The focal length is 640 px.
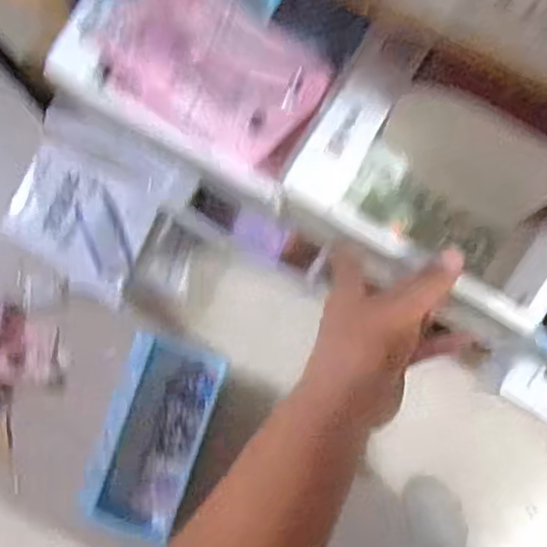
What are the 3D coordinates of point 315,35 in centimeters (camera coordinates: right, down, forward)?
(2.8, -16.2, 44.2)

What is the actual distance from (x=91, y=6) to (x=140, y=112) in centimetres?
8.4

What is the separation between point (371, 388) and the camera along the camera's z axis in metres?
0.355

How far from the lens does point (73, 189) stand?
1116 mm

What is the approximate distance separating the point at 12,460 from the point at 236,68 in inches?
39.34

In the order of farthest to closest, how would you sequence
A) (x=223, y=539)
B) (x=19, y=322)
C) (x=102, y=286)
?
(x=19, y=322) > (x=102, y=286) > (x=223, y=539)

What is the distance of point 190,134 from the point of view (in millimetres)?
436

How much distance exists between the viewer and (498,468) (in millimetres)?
1096

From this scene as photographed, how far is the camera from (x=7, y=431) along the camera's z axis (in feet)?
3.850

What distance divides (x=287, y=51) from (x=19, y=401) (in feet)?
3.186

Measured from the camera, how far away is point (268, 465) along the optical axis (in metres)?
0.341

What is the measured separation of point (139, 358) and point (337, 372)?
828 millimetres

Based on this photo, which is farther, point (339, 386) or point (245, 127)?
point (245, 127)

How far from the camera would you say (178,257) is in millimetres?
1182

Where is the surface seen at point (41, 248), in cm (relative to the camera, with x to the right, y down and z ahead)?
(-41.7, -4.5, 113.6)

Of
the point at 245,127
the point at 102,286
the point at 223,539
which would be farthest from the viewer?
the point at 102,286

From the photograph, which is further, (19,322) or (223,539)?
(19,322)

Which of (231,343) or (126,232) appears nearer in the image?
(126,232)

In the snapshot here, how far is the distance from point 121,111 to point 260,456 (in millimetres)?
267

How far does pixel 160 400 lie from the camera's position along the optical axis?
115.9cm

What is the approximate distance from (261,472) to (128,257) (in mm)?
805

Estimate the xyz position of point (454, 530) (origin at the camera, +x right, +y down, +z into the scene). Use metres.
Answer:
(0.307, 0.436, 1.113)

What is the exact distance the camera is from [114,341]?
1.219 meters
